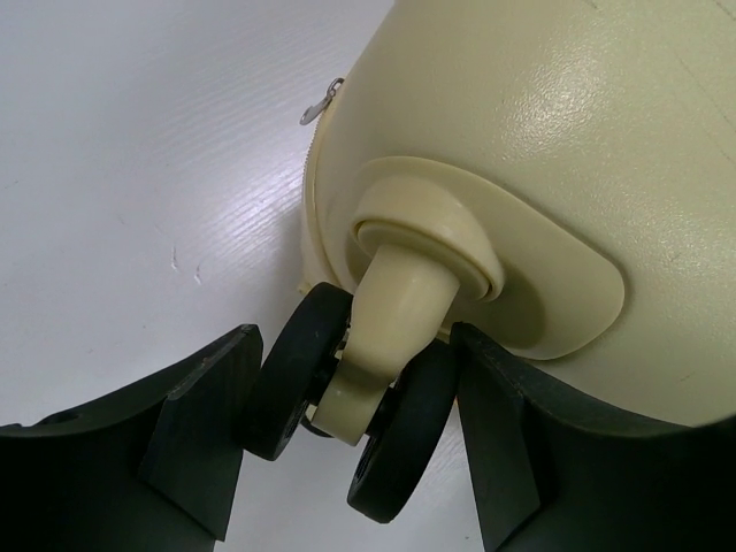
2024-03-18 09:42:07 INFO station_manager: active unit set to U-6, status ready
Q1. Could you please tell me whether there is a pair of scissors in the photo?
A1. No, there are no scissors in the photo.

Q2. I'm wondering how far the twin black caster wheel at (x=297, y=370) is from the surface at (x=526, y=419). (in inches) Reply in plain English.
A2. roughly 2.2 inches

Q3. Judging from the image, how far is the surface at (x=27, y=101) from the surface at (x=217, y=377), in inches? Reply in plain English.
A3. 10.8 inches or so.

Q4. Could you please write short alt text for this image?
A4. A close-up of part of a glossy cream suitcase on a pale surface, with dark gripper fingers at the lower edge.

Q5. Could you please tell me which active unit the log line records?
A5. The log line records the active unit as U-6.

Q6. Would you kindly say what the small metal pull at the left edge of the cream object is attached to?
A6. A zipper

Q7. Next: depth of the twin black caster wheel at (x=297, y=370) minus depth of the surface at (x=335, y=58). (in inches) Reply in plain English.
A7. -8.8 inches.

